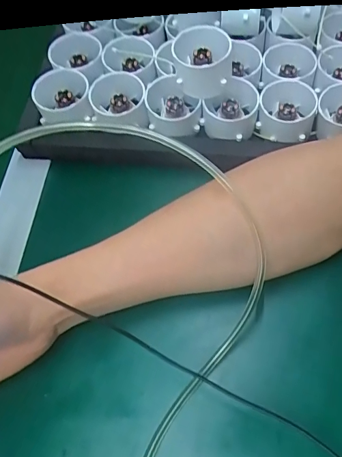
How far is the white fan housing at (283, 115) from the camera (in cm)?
38.0
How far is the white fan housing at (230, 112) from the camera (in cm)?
38.1
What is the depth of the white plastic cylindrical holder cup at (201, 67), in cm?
36.3
